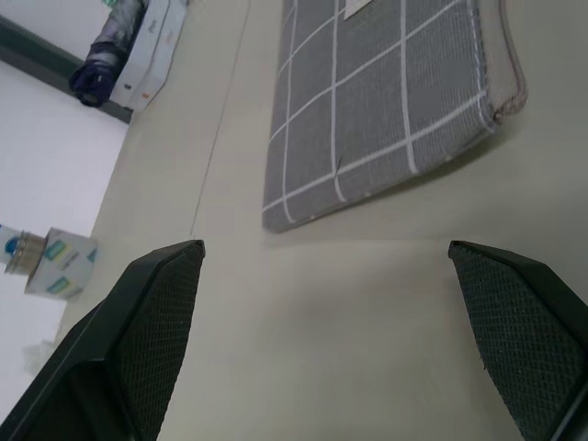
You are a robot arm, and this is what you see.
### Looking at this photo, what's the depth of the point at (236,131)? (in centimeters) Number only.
26.7

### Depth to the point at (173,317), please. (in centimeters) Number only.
7.8

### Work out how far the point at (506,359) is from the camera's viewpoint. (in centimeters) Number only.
7.6

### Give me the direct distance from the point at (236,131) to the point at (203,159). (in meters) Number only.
0.050

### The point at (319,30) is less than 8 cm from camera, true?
no

